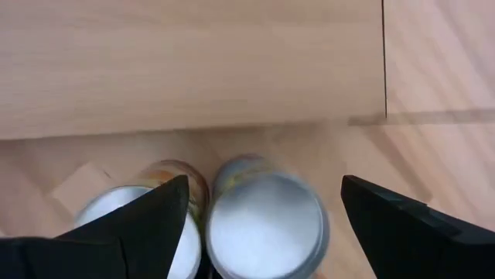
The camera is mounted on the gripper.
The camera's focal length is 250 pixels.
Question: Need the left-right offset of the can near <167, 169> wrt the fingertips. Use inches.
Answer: left by 2.7

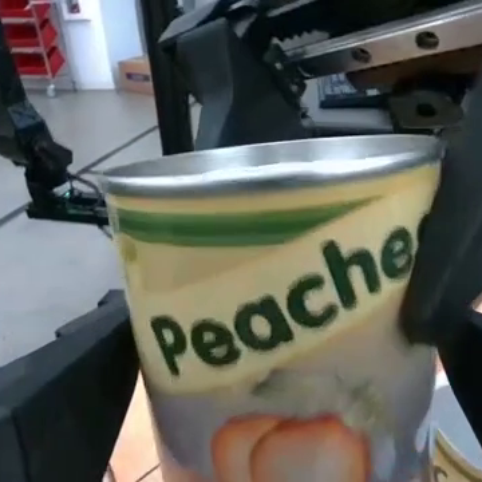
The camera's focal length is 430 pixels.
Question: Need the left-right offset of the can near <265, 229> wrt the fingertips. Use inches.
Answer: left by 0.4

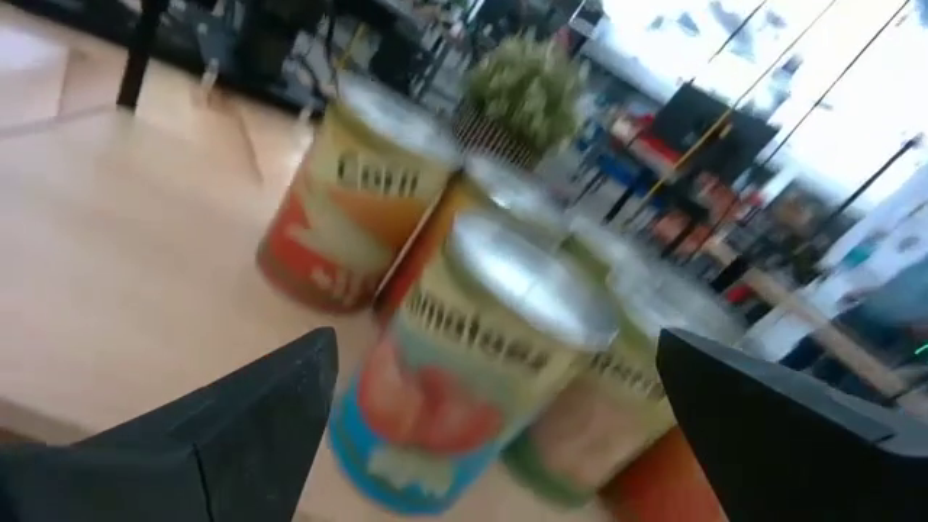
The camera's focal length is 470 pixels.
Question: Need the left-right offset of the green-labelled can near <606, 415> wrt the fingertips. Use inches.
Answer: right by 1.9

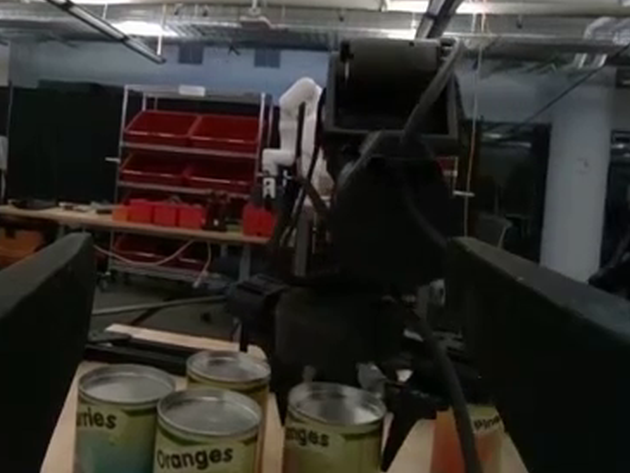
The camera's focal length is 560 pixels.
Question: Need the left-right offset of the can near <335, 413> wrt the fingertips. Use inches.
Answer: right by 1.9

